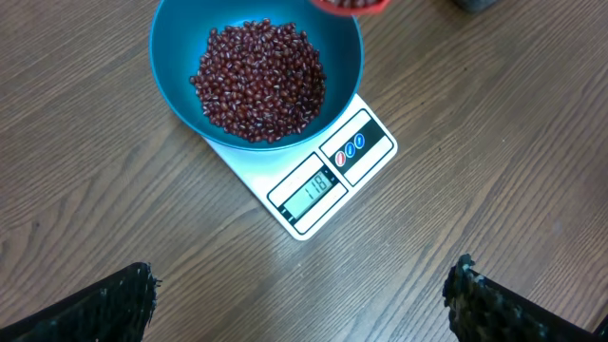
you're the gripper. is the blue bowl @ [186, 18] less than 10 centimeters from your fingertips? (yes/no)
No.
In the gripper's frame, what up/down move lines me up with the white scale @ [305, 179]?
7.3 centimeters down.
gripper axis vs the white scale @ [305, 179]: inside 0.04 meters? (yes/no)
No.
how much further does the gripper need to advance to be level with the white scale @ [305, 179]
About 20.8 centimeters.
